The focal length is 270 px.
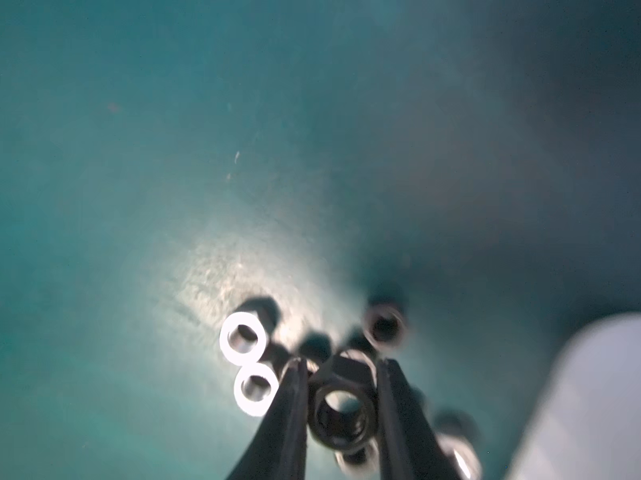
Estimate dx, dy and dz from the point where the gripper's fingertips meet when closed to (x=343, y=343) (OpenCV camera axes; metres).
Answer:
(0.008, 0.003, 0.049)

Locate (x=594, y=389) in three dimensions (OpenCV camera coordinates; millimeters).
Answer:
(132, 67, 126)

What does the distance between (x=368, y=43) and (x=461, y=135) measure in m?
0.064

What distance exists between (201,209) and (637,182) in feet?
0.726

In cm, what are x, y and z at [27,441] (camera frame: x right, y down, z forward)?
(-17.3, 11.1, 16.8)

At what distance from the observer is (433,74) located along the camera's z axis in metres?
0.132

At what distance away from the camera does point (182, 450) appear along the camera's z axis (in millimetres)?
159

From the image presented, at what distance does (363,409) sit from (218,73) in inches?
6.25

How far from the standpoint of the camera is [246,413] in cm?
15.3

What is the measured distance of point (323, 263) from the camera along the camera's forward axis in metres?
0.143

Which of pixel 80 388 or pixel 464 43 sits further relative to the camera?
pixel 80 388

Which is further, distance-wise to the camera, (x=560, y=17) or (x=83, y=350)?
(x=83, y=350)

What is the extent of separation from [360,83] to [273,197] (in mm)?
71

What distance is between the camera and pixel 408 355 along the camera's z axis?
143 mm

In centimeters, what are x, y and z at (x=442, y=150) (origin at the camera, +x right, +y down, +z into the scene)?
(6.2, -4.2, 13.4)

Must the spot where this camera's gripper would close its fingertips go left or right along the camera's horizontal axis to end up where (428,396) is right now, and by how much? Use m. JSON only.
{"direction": "right", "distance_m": 0.054}

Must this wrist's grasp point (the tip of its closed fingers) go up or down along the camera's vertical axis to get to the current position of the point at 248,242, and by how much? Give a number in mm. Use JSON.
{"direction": "up", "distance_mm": 48}

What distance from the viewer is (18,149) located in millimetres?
156

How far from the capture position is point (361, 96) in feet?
0.445

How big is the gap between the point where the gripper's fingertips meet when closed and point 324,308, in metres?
0.051

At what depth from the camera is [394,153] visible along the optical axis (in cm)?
13.6

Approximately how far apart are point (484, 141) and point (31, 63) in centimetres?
24.6

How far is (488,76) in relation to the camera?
12.9cm

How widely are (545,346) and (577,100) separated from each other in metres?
0.116
